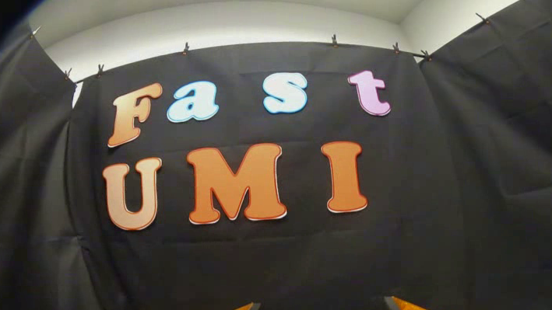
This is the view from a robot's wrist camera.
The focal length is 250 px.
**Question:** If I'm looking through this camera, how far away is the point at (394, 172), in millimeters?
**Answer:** roughly 1078 mm

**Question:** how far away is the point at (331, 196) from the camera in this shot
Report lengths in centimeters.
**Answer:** roughly 101.7 cm

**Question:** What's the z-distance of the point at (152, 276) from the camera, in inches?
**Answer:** roughly 36.1 in

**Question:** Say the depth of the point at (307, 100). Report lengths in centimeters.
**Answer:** roughly 124.6 cm

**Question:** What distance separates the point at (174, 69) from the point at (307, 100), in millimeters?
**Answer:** roughly 813 mm

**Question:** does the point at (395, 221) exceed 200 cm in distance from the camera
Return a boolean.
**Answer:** false

